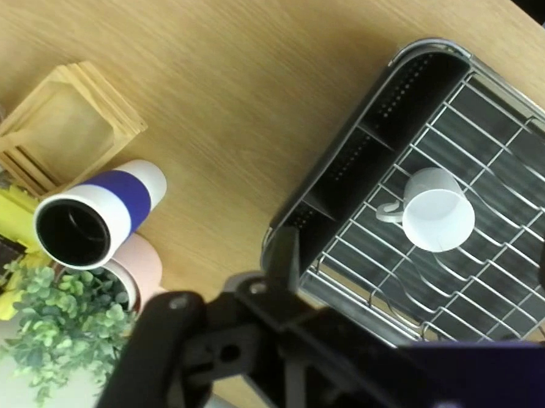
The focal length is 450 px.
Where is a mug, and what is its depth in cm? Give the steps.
Pixel: (438, 218)
Edges: (407, 237), (459, 188)
Size in pixels = √((459 − 407)² + (237 − 188)²) = 71 px
True size ≈ 7.7 cm
Depth = focal length × true size ÷ size in pixels = 450 × 7.7 ÷ 71 = 48.8 cm
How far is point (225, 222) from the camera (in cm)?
63.8
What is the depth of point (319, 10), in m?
0.523
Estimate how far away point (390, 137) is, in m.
0.462
